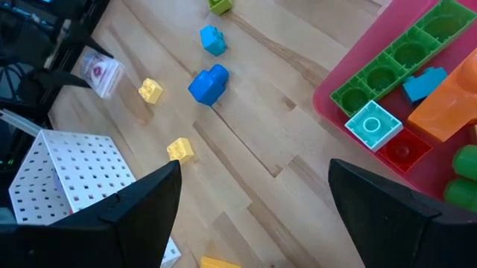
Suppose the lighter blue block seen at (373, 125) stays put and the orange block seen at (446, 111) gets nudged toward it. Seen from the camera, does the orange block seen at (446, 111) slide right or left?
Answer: left
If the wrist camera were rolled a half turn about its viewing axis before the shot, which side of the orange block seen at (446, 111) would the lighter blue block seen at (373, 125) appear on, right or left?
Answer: right
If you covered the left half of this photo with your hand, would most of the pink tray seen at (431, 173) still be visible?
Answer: yes
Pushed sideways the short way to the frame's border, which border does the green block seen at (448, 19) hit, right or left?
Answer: right
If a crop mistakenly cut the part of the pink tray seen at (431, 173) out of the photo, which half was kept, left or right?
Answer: left
